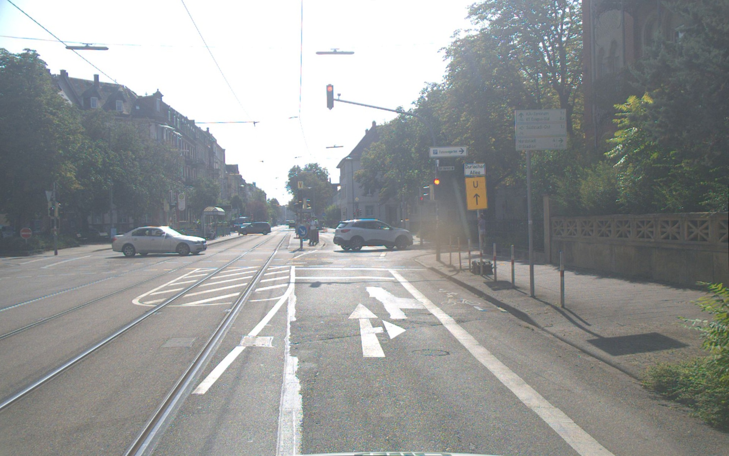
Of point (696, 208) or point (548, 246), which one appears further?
point (548, 246)

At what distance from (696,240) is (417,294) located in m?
5.74

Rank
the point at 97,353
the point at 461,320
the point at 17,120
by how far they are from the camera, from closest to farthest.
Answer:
the point at 97,353 → the point at 461,320 → the point at 17,120

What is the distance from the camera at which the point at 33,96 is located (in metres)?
41.8

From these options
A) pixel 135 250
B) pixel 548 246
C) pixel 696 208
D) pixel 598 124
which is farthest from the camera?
pixel 135 250

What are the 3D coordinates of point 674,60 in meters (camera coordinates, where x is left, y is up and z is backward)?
(-4.64, 2.39, -9.37)

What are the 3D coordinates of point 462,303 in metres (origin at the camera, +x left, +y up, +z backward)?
(-1.82, -1.48, -12.10)

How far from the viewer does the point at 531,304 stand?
36.0 ft

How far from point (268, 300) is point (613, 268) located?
28.4 feet

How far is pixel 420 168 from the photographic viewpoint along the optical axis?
42763mm

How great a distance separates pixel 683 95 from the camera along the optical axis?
9.51 m

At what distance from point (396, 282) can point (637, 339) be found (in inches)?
341

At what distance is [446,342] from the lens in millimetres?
8118

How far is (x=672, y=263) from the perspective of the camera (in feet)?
42.2

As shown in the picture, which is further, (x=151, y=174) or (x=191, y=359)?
(x=151, y=174)

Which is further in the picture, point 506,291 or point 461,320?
point 506,291

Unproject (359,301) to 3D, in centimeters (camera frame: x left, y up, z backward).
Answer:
(22, -146, -1221)

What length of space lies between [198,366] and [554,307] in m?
6.26

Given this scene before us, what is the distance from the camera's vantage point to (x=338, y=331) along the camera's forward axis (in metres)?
8.93

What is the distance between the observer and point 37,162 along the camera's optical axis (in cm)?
4190

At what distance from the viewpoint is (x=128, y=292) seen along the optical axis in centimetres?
1438

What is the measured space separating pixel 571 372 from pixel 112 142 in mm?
65442

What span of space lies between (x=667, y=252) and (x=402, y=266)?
10.1 m
